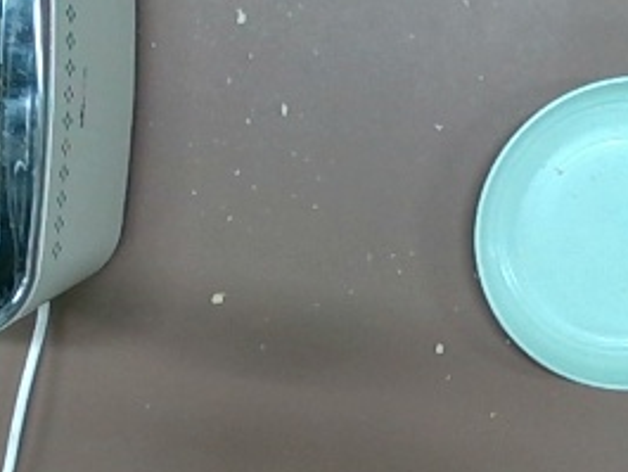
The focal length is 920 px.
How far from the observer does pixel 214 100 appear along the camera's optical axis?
1.959 feet

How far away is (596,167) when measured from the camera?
58.2 cm

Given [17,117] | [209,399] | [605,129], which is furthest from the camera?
[209,399]

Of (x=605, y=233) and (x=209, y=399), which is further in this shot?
(x=209, y=399)

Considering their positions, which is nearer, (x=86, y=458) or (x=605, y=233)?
(x=605, y=233)

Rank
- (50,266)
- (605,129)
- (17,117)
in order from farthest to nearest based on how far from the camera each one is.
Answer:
1. (605,129)
2. (50,266)
3. (17,117)

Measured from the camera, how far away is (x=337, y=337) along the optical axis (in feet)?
2.017

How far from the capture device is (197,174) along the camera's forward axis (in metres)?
0.604

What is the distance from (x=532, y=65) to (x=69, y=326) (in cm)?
35.1

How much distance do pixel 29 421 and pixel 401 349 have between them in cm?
26.2

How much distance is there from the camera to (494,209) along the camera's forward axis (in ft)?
1.910

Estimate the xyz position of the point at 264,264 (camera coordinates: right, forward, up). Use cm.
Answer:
(-3.3, 61.0, -1.9)

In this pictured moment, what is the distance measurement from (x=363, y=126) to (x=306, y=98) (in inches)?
1.62

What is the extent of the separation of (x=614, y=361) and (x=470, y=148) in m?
0.166

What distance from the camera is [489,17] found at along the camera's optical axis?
581 mm

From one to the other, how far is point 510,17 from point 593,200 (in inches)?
5.01

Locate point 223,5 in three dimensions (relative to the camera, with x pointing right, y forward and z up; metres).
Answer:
(-0.058, 0.588, 0.148)

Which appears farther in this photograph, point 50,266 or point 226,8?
point 226,8

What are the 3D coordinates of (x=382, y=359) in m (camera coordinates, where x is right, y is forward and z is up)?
(0.046, 0.615, -0.082)

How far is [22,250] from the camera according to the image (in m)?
0.438

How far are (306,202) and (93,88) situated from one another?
168mm

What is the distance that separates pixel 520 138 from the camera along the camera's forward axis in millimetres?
575

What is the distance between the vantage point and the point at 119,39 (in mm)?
544
